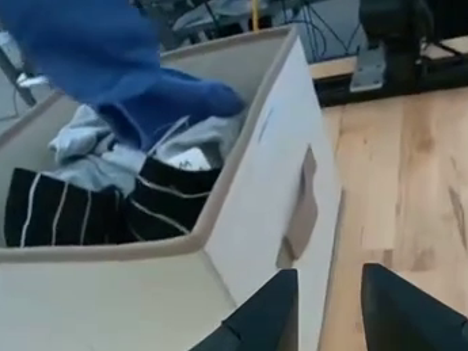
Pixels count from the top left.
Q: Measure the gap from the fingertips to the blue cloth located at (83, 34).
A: 12.4in
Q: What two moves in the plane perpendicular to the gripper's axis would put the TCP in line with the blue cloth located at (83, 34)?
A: 6.7in to the left, 2.8in up
